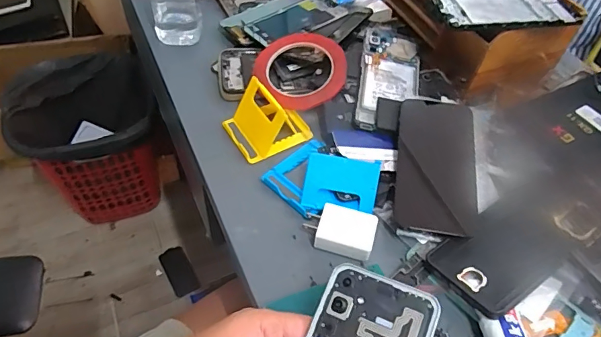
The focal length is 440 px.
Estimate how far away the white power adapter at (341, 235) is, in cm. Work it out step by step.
Edge pixels: (317, 225), (374, 240)
Actual span ~ 5.5 cm
Apparent span = sqrt((374 - 317)**2 + (240 - 225)**2) = 59 px
Distance = focal length * actual span / apparent span = 440 * 5.5 / 59 = 41.0 cm
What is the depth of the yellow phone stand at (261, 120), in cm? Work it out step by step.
Edge pixels: (248, 83), (311, 138)
Actual span ~ 9.2 cm
Apparent span = sqrt((311 - 248)**2 + (138 - 83)**2) = 84 px
Distance = focal length * actual span / apparent span = 440 * 9.2 / 84 = 48.2 cm
